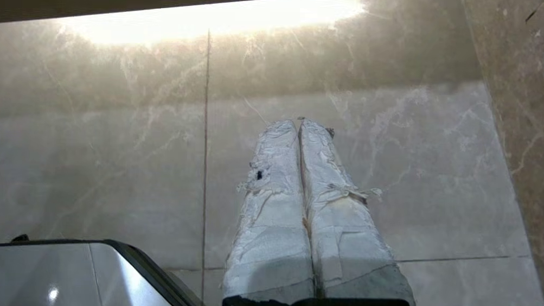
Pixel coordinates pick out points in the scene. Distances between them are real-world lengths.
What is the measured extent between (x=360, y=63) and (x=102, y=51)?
600mm

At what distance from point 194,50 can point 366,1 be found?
1.369 ft

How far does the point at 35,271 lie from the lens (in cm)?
40.2

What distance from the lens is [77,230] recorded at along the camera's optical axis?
2.233 feet

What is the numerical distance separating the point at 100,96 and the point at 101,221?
0.284 metres

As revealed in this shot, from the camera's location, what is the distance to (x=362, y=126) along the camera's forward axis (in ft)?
2.337

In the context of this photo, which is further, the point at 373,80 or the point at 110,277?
the point at 373,80

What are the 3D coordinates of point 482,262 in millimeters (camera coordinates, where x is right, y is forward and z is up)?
(371, 616, -193)

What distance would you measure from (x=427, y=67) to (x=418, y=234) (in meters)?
0.355

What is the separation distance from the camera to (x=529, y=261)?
610mm

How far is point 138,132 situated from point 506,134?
736 millimetres

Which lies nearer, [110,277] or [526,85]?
[110,277]

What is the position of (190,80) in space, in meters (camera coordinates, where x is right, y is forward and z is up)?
(-0.182, 0.774, 0.162)

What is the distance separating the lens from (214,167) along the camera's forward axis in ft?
2.307

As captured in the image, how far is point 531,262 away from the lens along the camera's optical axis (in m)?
0.609

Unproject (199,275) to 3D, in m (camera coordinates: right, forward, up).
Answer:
(-0.135, 0.641, -0.226)

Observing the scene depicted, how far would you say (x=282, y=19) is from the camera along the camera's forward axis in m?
0.814

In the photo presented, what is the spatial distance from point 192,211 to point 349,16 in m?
0.560

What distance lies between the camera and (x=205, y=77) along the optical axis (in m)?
0.775

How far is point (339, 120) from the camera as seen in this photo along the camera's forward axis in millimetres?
719
